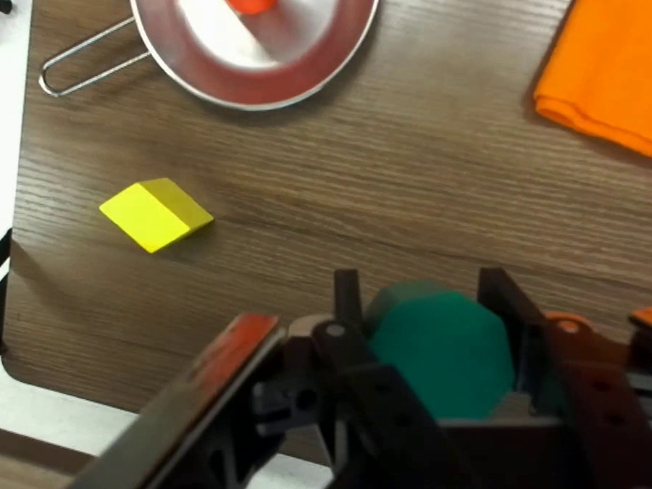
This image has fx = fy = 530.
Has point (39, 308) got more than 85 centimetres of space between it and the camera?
No.
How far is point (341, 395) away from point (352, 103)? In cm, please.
24.1 centimetres.
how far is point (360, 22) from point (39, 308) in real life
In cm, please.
28.4 centimetres.
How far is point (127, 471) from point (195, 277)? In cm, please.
27.4 centimetres.
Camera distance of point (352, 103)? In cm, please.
31.5 centimetres.
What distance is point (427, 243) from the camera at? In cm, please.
32.5 centimetres.
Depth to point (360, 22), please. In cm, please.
29.0 centimetres.
